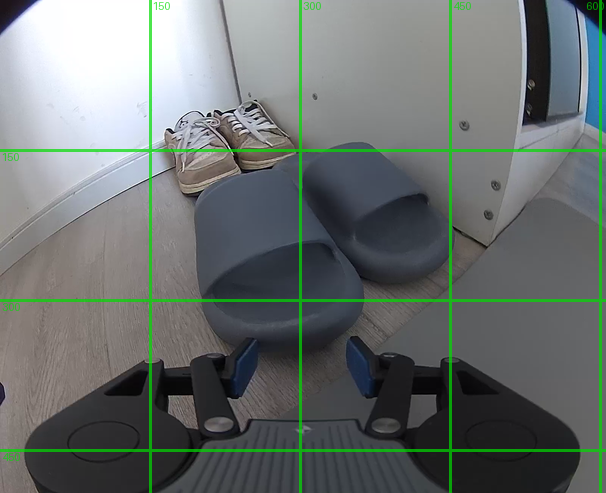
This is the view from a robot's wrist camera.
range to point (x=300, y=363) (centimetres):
18
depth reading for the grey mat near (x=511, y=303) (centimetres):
18
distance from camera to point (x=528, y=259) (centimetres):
21
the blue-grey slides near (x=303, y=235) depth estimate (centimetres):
18
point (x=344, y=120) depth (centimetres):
32
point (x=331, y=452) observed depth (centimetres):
5
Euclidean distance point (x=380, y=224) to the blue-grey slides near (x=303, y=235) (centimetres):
8
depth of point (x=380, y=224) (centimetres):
22
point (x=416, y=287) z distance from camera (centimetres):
21
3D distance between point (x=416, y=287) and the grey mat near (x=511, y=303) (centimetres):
8
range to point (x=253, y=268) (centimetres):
18
